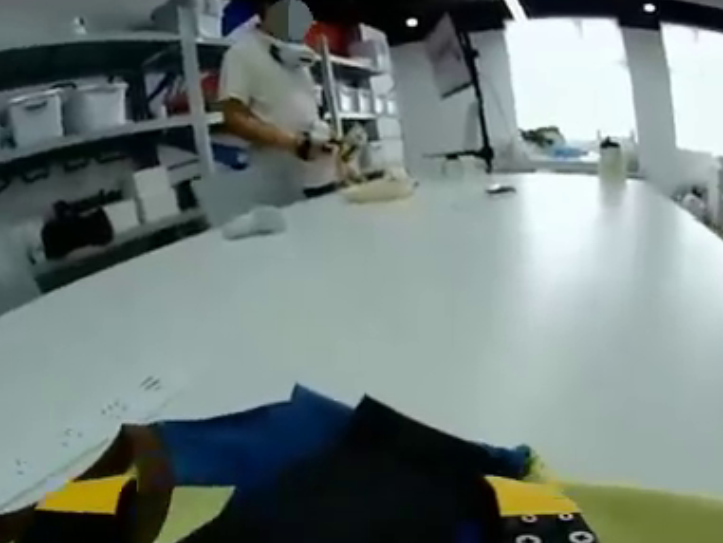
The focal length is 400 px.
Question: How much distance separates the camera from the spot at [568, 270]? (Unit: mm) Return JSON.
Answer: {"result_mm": 433}

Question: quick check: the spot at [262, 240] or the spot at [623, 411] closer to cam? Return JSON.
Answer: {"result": "spot at [623, 411]"}

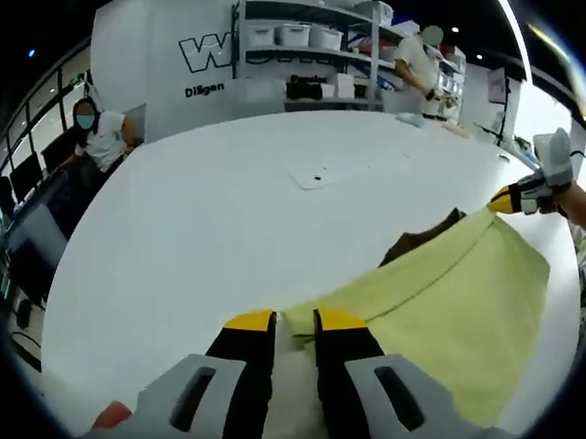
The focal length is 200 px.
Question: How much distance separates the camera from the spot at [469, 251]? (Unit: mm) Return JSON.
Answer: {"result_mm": 159}

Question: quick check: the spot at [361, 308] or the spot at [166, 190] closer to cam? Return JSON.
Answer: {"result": "spot at [361, 308]"}

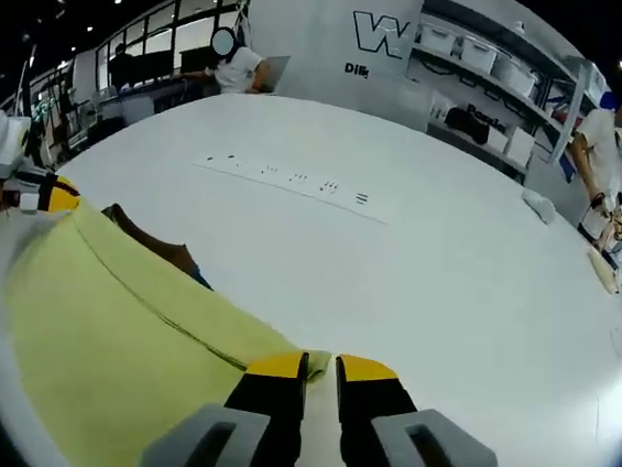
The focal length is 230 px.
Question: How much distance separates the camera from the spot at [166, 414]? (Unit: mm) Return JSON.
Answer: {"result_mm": 84}

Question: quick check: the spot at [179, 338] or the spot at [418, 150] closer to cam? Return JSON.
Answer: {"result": "spot at [179, 338]"}

